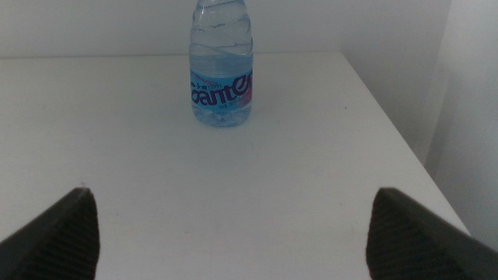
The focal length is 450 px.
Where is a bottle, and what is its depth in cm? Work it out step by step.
Location: (222, 43)
Endpoints: (190, 42), (251, 42)
Span in the image = 251 − 190 = 61 px
Physical span ≈ 5.9 cm
Depth = focal length × physical span ÷ span in the image = 450 × 5.9 ÷ 61 = 43.5 cm
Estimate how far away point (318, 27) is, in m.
0.620
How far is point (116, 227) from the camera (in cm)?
34.4
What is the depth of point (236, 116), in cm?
45.7
